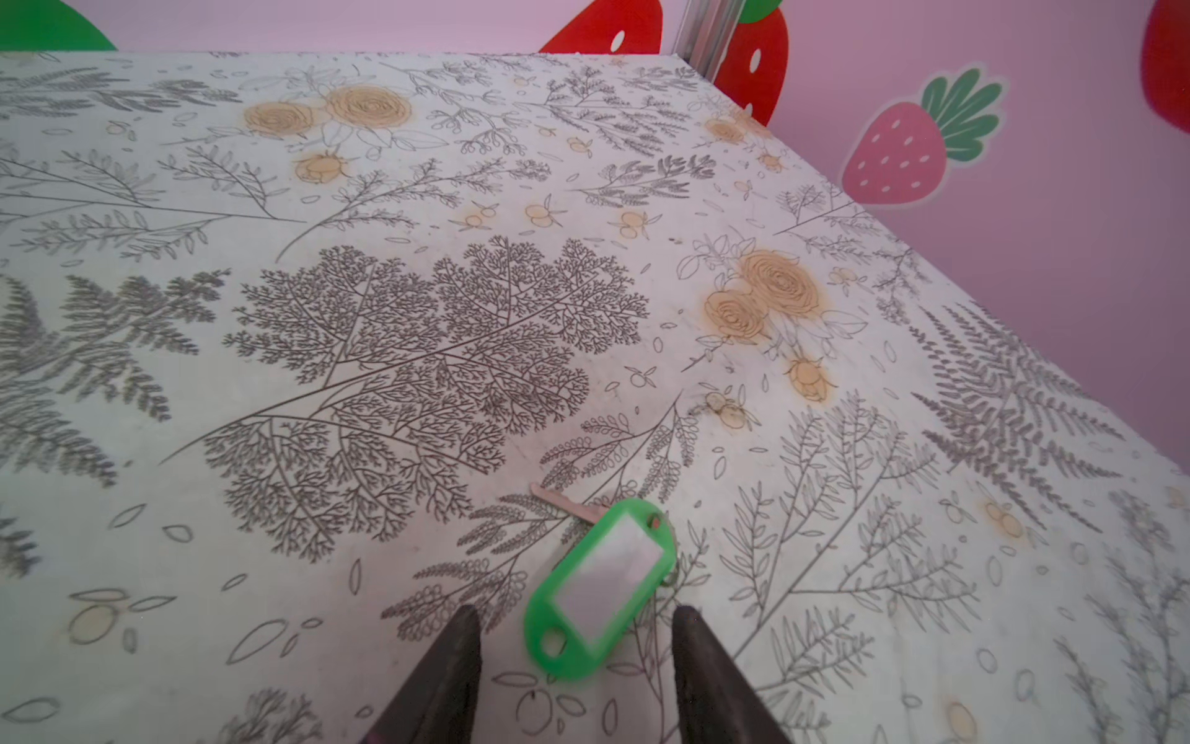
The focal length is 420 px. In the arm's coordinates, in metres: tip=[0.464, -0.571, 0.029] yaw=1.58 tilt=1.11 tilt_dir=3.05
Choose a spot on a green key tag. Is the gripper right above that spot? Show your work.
Green key tag: pixel (602, 590)
Going straight down, the gripper lands at: (566, 637)
Offset right in the picture ~ 0.009 m
Offset up in the picture ~ 0.010 m
Picture right, in the arm's axes = (cos(yaw), sin(yaw)) = (cos(1.58), sin(1.58)) = (-0.009, 1.000)
Picture up, in the arm's axes = (-sin(yaw), cos(yaw)) = (-1.000, -0.009)
Move = offset right * picture right + offset up * picture up = 0.009 * (-0.009, 1.000) + 0.010 * (-1.000, -0.009) = (-0.010, 0.009) m
Target = tip + move = (0.464, -0.571) + (-0.010, 0.009) = (0.454, -0.562) m
Distance to move = sqrt((-0.010)**2 + 0.009**2) = 0.013 m
Lined up (within 0.02 m)? 0.013 < 0.02, so yes
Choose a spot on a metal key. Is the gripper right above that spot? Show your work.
Metal key: pixel (563, 502)
Going straight down, the gripper lands at: (566, 637)
Offset right in the picture ~ -0.001 m
Offset up in the picture ~ 0.032 m
Picture right, in the arm's axes = (cos(yaw), sin(yaw)) = (cos(1.58), sin(1.58)) = (-0.009, 1.000)
Picture up, in the arm's axes = (-sin(yaw), cos(yaw)) = (-1.000, -0.009)
Move = offset right * picture right + offset up * picture up = -0.001 * (-0.009, 1.000) + 0.032 * (-1.000, -0.009) = (-0.032, -0.001) m
Target = tip + move = (0.464, -0.571) + (-0.032, -0.001) = (0.432, -0.572) m
Distance to move = sqrt((-0.032)**2 + (-0.001)**2) = 0.032 m
Lined up (within 0.02 m)? 0.032 >= 0.02, so no
